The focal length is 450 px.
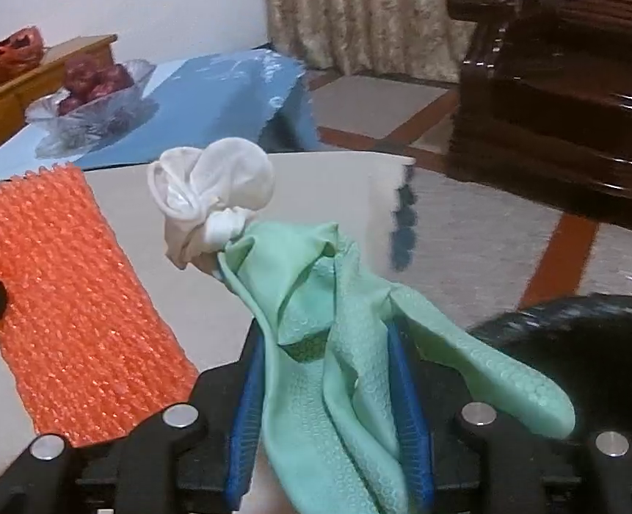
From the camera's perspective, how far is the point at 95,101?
616mm

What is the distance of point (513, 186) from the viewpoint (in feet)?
4.212

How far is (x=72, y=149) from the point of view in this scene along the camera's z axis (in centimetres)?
70.9

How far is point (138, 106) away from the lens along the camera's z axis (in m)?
0.722

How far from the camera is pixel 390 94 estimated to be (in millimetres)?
1996

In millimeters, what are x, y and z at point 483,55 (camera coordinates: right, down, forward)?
(471, -559, 1114)

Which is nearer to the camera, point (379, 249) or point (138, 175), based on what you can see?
point (379, 249)

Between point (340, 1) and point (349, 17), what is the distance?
9.4 centimetres

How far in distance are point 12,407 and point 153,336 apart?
27.2 cm

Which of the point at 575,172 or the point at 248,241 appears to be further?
the point at 575,172

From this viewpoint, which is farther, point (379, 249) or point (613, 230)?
point (613, 230)

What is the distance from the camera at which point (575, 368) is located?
0.272m

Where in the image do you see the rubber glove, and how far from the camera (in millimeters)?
[365, 374], 101 millimeters

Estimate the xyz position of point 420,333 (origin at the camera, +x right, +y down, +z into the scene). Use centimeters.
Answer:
(2.6, 1.9, 10.9)

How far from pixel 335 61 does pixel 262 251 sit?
2.454 meters

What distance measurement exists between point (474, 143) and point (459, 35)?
95.0 cm

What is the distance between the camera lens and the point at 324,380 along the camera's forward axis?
0.107 metres

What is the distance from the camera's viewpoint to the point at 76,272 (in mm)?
153

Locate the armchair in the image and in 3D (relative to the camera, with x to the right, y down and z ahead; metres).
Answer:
(599,44), at (1.006, -0.729, 1.234)

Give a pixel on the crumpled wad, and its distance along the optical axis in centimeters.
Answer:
(210, 192), 13.1 centimeters
